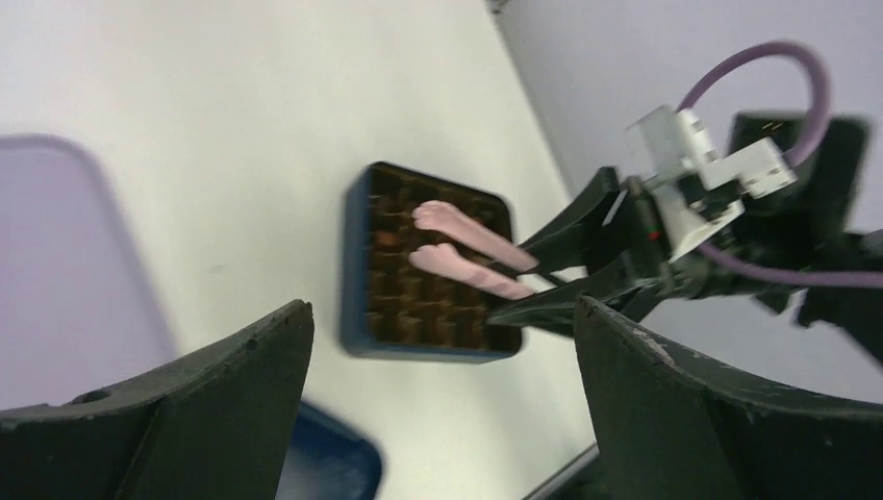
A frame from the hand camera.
the blue box at <412, 315> left-right relation to gripper: left
depth of the blue box at <412, 315> (centimeters): 42.4
